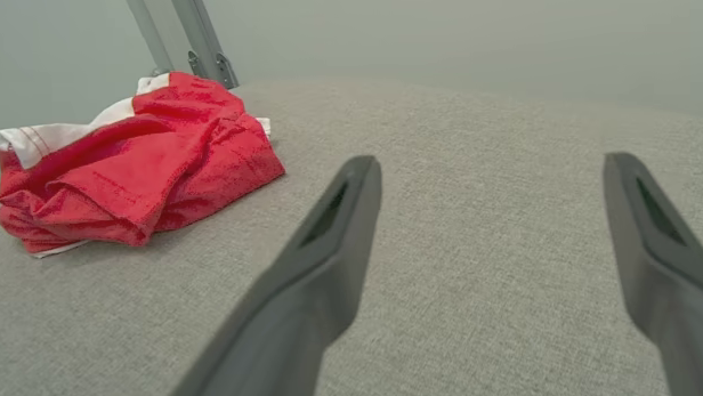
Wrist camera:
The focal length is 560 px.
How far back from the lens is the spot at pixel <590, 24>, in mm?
659
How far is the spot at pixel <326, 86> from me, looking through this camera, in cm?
57.8
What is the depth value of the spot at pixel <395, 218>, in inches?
13.3
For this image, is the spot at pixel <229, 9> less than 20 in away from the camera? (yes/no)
No
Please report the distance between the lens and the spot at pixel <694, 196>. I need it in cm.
28.0
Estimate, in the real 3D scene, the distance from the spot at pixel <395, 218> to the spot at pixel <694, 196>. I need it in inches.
6.7
